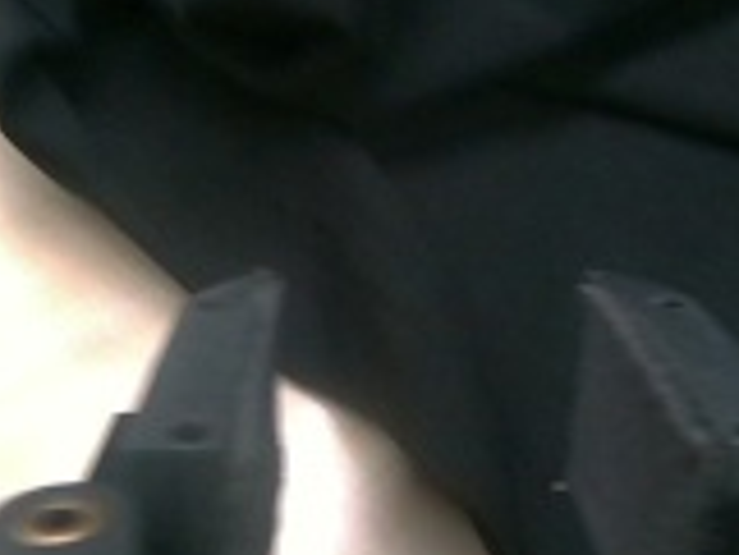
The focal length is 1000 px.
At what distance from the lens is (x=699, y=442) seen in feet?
0.251

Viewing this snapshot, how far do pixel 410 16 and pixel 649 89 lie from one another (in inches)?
2.34

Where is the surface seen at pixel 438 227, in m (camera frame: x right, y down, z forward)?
(0.013, -0.010, 0.195)

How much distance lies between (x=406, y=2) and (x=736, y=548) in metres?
0.138

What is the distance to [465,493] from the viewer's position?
15.8 cm

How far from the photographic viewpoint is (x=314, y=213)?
18.6cm

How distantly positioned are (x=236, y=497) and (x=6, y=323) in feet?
0.322

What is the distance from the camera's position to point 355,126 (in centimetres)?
19.9

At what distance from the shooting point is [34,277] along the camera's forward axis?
0.541 ft

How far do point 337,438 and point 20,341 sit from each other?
0.053 m

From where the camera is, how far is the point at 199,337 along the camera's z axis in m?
0.093

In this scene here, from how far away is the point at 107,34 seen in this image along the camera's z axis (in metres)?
0.193

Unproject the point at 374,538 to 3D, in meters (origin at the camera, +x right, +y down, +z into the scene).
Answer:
(0.001, 0.039, 0.147)

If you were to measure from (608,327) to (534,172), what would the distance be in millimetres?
112

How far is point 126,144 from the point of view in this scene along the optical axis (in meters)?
0.185

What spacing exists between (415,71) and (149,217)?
0.199ft

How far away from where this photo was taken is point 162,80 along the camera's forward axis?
7.60 inches

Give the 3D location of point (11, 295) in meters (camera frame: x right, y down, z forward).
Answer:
(-0.059, 0.003, 0.162)
